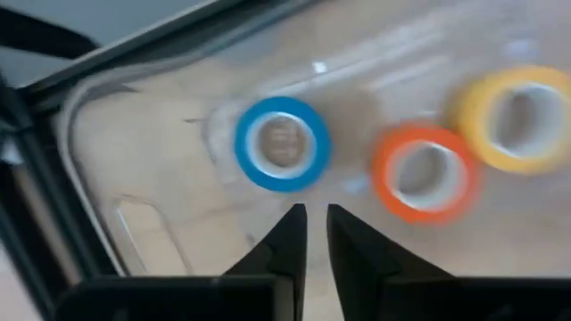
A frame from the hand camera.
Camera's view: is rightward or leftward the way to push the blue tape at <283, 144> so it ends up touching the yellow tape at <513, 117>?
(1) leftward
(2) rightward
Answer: 2
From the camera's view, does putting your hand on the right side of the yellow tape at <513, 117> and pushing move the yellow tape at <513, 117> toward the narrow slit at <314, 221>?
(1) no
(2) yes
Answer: 2
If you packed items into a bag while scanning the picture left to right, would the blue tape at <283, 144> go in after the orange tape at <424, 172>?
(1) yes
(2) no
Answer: 2
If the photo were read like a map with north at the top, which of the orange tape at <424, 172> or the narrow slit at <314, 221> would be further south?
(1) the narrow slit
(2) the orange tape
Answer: 1
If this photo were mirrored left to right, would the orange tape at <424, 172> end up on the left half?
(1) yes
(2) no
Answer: 1
